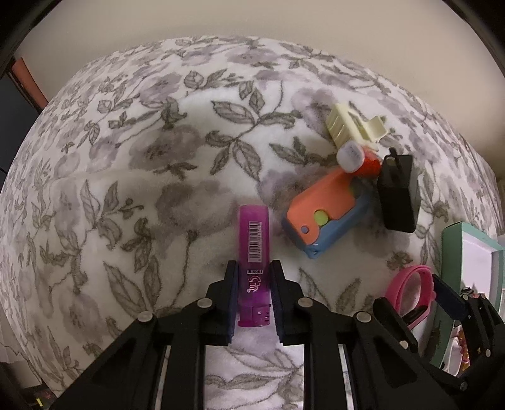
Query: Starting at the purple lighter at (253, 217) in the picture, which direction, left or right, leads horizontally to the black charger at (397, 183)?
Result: right
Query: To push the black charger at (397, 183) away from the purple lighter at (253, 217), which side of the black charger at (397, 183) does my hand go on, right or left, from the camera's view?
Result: left
